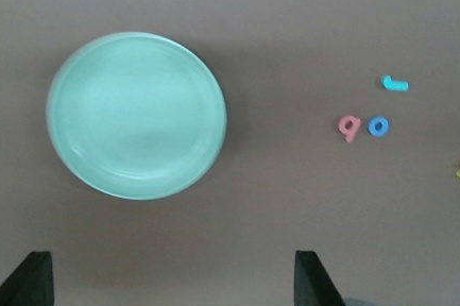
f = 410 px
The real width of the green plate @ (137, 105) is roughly 20cm.
